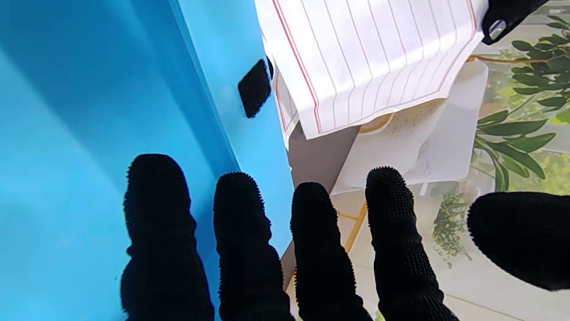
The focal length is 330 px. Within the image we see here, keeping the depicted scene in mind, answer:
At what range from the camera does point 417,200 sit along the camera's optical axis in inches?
20.05

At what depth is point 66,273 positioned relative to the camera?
17.5 cm

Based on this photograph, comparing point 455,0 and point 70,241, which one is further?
point 455,0

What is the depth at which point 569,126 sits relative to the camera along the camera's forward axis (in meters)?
0.493

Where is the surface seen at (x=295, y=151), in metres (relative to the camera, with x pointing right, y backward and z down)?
(0.014, -0.410, -0.011)

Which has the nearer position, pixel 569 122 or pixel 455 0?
pixel 455 0

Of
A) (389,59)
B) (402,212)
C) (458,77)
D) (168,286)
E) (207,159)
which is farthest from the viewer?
(458,77)

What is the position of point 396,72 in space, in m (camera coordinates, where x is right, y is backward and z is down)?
(0.104, -0.300, -0.082)

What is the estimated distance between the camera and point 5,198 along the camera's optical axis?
142 millimetres

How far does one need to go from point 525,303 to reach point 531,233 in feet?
1.471

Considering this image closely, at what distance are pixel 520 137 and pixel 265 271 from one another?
58.2 centimetres

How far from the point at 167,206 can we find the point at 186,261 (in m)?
0.015

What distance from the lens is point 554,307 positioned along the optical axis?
1.213 feet

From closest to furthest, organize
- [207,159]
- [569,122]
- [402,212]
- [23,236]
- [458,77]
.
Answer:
[402,212]
[23,236]
[207,159]
[569,122]
[458,77]

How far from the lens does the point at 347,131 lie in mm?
594

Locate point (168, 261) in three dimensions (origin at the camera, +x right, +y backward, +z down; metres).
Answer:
(-0.027, -0.083, 0.024)

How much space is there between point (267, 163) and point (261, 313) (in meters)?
0.135

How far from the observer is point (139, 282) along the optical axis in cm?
8.1

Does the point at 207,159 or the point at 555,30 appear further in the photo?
the point at 555,30

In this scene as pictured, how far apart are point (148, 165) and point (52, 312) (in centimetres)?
13.0

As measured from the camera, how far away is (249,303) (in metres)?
0.088

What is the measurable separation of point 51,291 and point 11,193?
55 mm

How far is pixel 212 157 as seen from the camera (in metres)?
0.246
